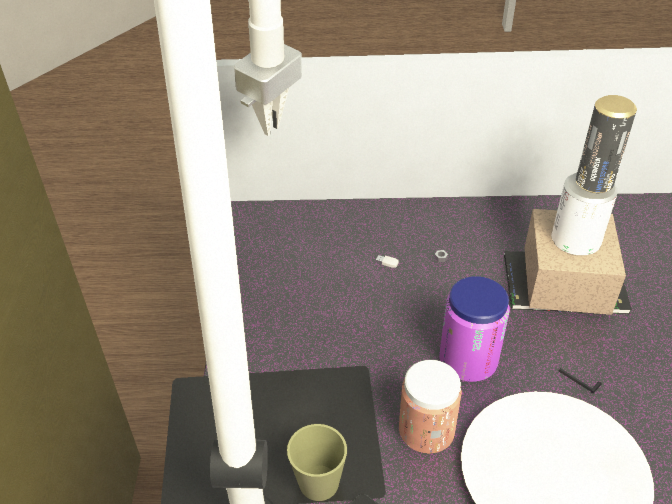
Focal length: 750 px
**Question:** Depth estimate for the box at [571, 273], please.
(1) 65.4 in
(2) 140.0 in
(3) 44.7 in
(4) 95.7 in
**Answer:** 3

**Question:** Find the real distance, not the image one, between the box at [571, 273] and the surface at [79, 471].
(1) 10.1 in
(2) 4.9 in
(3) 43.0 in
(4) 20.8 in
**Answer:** 3

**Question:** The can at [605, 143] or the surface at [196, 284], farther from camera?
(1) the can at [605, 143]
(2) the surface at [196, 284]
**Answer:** 1

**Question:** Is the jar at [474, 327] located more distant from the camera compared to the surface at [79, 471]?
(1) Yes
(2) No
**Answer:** 2

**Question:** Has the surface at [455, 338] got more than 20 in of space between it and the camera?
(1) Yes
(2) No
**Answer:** 1

